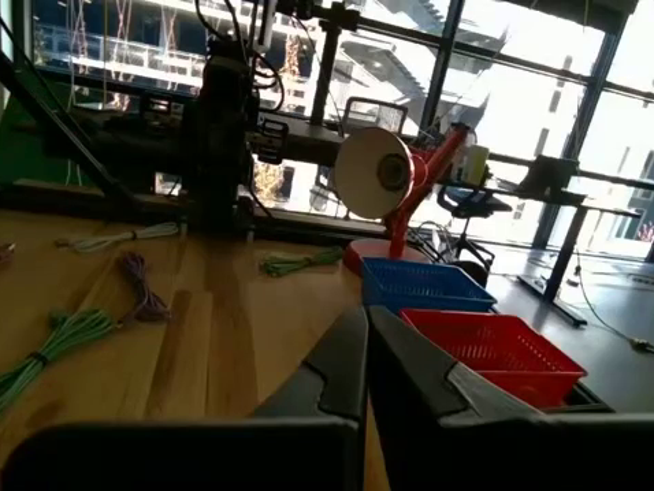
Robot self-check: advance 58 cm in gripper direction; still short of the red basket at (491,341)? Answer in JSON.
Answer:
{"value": false}
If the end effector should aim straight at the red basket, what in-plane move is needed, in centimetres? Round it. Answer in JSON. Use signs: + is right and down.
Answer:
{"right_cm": 17, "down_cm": 22}
